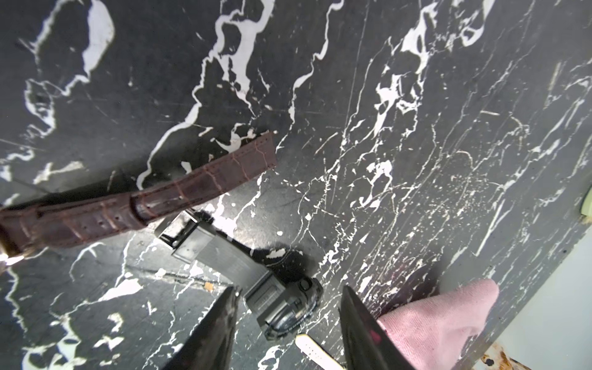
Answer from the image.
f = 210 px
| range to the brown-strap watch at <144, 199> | 10.2 centimeters |
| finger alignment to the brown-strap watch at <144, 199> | 7.2 centimeters to the left; 3.5 centimeters up |
